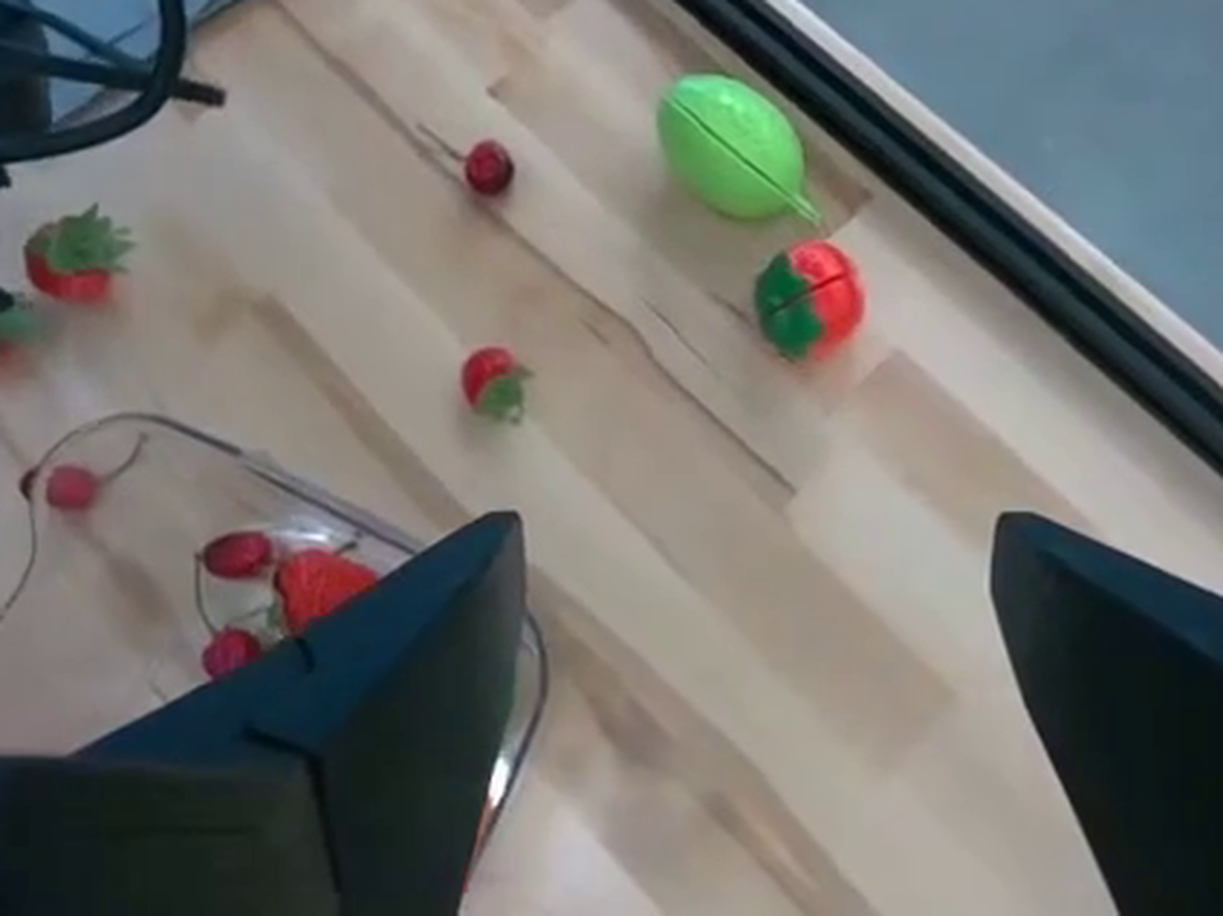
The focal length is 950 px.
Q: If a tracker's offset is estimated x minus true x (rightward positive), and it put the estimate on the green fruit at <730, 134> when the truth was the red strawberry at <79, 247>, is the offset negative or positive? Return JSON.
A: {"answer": "positive"}
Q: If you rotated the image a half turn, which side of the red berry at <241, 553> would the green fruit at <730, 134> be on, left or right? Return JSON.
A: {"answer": "left"}
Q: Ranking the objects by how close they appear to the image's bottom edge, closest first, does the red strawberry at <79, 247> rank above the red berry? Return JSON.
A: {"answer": "no"}
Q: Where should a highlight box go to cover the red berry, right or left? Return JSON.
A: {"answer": "left"}
